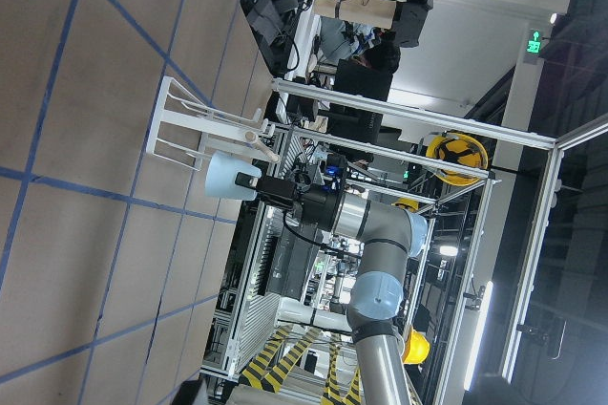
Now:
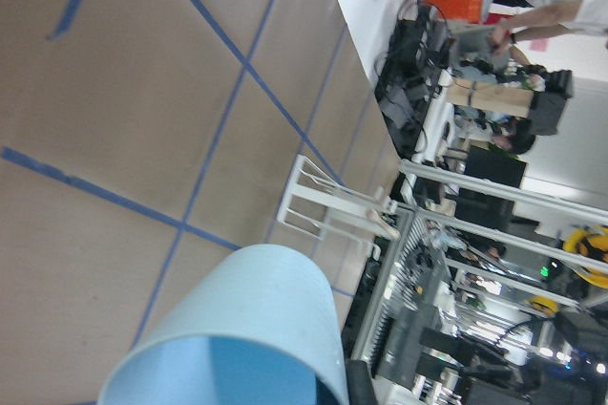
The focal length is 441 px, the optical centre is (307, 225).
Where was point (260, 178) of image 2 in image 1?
[118, 105]
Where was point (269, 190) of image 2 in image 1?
[132, 119]
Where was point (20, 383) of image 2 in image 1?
out of view
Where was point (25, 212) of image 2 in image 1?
out of view
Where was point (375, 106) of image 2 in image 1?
[243, 20]
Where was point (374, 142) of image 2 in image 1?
[244, 59]
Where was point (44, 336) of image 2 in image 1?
out of view
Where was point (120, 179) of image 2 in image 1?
out of view
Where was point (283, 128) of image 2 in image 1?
[139, 44]
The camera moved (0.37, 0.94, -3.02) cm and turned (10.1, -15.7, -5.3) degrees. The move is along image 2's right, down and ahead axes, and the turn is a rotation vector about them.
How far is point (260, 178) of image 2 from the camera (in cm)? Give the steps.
Match in image 1: (118, 105)
Lens distortion: small
With the camera's turn undone = (118, 105) rotated by (-10.1, 15.7, 5.3) degrees = (260, 181)
Disparity in y = 181 - 178 = 3 px, too small to triangulate
Estimated depth ≈ 68.1 cm
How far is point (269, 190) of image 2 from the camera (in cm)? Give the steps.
Match in image 1: (132, 119)
Lens distortion: small
With the camera's turn undone = (132, 119) rotated by (-10.1, 15.7, 5.3) degrees = (270, 194)
Disparity in y = 194 - 190 = 4 px, too small to triangulate
Estimated depth ≈ 71.3 cm
